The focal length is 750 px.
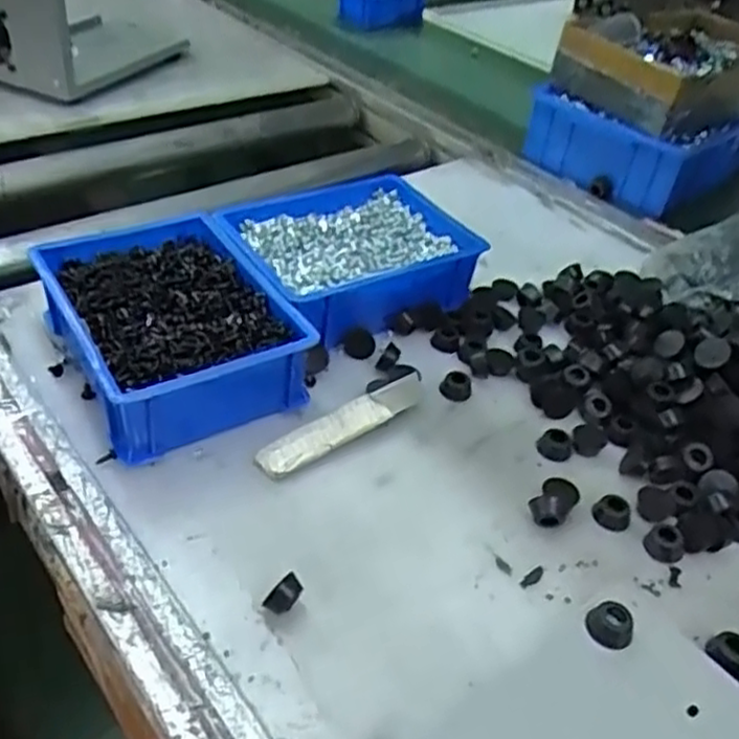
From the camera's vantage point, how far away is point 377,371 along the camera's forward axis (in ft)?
1.882

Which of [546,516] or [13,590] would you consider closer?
[546,516]

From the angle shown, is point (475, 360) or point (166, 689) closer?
point (166, 689)

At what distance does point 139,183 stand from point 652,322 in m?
0.604

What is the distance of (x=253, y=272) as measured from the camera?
571 mm

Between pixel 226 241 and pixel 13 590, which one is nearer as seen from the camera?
pixel 226 241

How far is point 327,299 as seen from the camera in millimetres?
558

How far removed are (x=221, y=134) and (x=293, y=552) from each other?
661 mm

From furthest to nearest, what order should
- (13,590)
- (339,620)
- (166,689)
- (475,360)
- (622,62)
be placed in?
(13,590) > (622,62) > (475,360) > (339,620) > (166,689)

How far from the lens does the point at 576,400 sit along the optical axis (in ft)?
1.866

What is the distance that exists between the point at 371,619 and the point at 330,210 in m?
0.389

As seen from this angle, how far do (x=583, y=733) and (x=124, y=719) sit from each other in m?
0.246

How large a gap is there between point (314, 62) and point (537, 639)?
3.122 ft

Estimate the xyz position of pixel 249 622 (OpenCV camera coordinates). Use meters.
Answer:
(-0.067, 0.140, 0.415)

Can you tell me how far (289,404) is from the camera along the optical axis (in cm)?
54.1

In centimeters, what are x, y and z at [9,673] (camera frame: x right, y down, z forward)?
(-65.1, 55.0, 134.6)

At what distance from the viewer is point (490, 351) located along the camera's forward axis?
1.979 ft

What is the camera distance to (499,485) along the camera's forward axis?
20.34 inches

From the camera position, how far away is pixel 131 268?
1.846 ft

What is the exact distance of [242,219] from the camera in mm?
635

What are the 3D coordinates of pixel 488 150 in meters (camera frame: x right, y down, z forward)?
(0.148, -0.274, 0.930)

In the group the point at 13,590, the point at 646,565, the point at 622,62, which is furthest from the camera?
the point at 13,590

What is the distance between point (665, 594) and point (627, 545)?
0.119 feet
